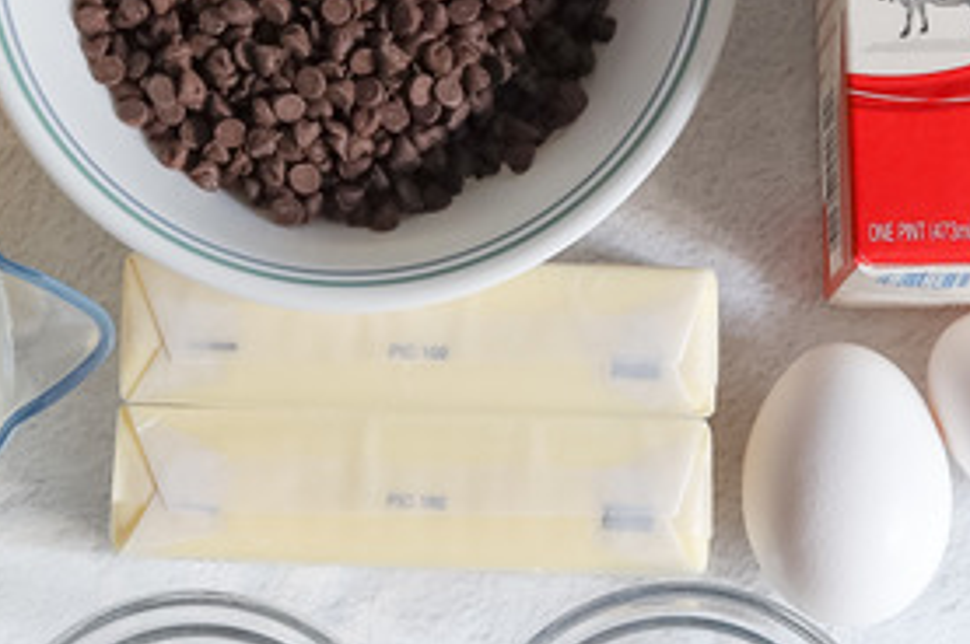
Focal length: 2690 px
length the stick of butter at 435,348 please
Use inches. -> Roughly 4.8 in.
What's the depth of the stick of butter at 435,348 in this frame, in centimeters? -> Roughly 55.1 cm from the viewpoint.
